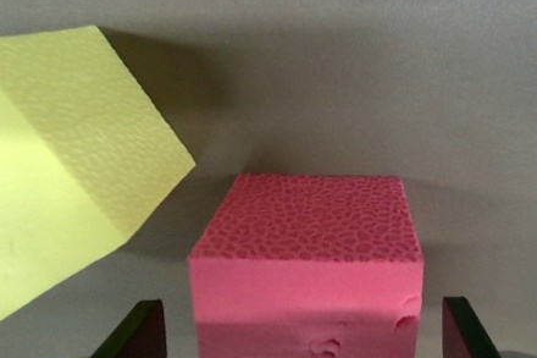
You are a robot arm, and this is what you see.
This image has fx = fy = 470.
1. To center the red block at (304, 290) on the gripper's axis, what sideways and vertical motion is required? A rough figure will do. Reply in plain English.
Adjust 0 inches right and 1 inch up.
